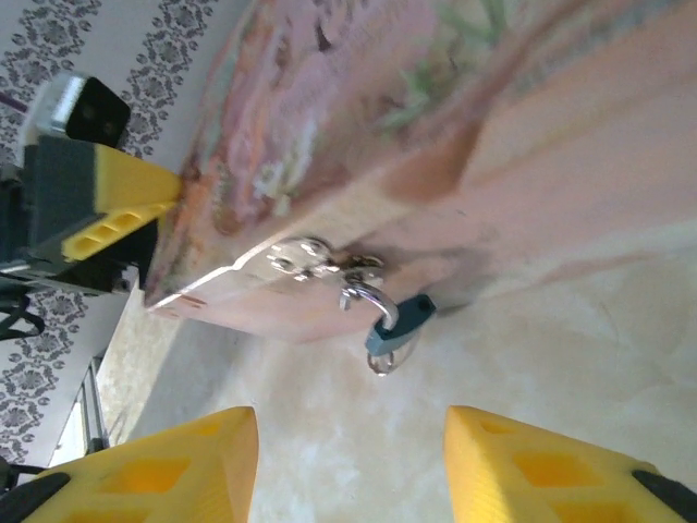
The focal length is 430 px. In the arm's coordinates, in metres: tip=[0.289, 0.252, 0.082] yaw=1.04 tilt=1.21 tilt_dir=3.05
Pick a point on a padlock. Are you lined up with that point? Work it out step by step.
Padlock: pixel (402, 323)
Going straight down, the gripper lands at: (523, 457)
Gap right in the picture ~ -0.020 m
Gap up in the picture ~ 0.045 m
Picture right, in the arm's axes = (cos(yaw), sin(yaw)) = (cos(1.04), sin(1.04)) = (0.506, 0.862)
Picture up, in the arm's axes = (-sin(yaw), cos(yaw)) = (-0.862, 0.506)
Move = gap right * picture right + gap up * picture up = -0.020 * (0.506, 0.862) + 0.045 * (-0.862, 0.506) = (-0.049, 0.006) m
Target = tip + move = (0.289, 0.252) + (-0.049, 0.006) = (0.240, 0.258) m
Distance to move = sqrt((-0.049)**2 + 0.006**2) = 0.049 m
Lined up (within 0.02 m)? 0.049 >= 0.02, so no
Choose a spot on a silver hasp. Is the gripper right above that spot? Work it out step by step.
Silver hasp: pixel (310, 259)
Going straight down, the gripper lands at: (523, 457)
Gap right in the picture ~ -0.015 m
Gap up in the picture ~ 0.050 m
Picture right, in the arm's axes = (cos(yaw), sin(yaw)) = (cos(1.04), sin(1.04)) = (0.506, 0.862)
Picture up, in the arm's axes = (-sin(yaw), cos(yaw)) = (-0.862, 0.506)
Move = gap right * picture right + gap up * picture up = -0.015 * (0.506, 0.862) + 0.050 * (-0.862, 0.506) = (-0.051, 0.012) m
Target = tip + move = (0.289, 0.252) + (-0.051, 0.012) = (0.238, 0.264) m
Distance to move = sqrt((-0.051)**2 + 0.012**2) = 0.052 m
Lined up (within 0.02 m)? 0.052 >= 0.02, so no
